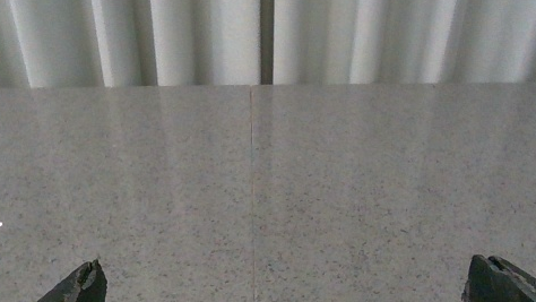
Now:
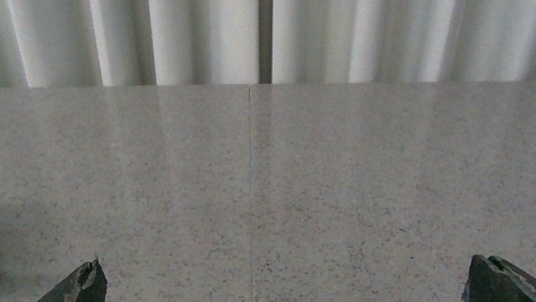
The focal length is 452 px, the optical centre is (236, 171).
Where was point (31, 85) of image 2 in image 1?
[32, 85]
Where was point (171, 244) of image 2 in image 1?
[173, 245]
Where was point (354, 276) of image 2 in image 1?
[356, 277]
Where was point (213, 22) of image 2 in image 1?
[214, 22]
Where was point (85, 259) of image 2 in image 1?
[86, 259]
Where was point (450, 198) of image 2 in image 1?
[451, 199]
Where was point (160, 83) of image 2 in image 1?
[161, 83]
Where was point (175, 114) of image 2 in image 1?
[177, 115]
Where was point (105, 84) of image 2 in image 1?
[107, 85]
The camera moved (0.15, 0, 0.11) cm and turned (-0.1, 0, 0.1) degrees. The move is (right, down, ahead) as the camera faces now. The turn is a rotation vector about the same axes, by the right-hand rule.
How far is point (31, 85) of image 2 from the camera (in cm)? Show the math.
Same point in image 1: (32, 85)
Lens distortion: small
Corrected for the turn = (32, 85) rotated by (0.1, 0, -0.1) degrees = (32, 85)
Parallax in x = 32 - 31 = 1 px, too small to triangulate
Estimated depth ≈ 67.2 cm
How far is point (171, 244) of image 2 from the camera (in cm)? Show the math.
Same point in image 1: (173, 245)
Lens distortion: small
Corrected for the turn = (173, 245) rotated by (0.1, 0, -0.1) degrees = (173, 244)
Parallax in x = 173 - 171 = 2 px, too small to triangulate
Estimated depth ≈ 35.3 cm
